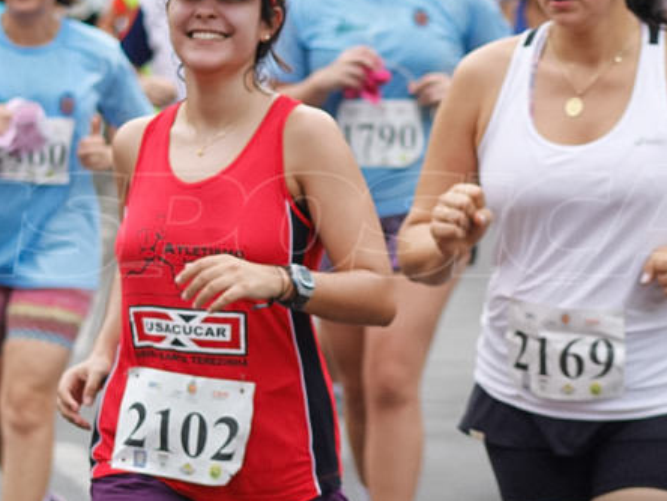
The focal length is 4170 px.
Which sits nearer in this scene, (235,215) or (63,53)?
(235,215)

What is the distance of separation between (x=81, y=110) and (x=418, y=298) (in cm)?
115

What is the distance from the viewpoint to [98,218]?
12534 mm

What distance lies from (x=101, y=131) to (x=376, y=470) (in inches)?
53.7

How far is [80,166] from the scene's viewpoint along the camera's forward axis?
39.9 ft

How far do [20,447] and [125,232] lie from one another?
4.17 metres

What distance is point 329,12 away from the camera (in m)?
12.6

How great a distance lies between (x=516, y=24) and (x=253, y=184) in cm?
787

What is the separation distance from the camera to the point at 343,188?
302 inches

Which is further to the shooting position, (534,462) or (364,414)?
(364,414)

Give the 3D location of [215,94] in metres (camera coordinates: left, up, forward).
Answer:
(0.22, 0.29, 7.83)

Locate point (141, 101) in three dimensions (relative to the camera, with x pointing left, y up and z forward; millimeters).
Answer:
(577, 448, 12554)

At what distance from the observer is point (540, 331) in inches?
327

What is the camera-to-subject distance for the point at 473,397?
28.3 ft

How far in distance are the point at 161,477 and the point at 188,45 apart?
837 mm

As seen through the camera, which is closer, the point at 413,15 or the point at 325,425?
the point at 325,425

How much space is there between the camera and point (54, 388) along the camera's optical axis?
39.4 feet

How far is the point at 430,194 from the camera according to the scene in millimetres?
8427

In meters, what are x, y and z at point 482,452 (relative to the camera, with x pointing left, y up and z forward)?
(-0.61, -0.82, 16.98)

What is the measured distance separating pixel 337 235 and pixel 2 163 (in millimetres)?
4674

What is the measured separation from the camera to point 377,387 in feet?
39.3
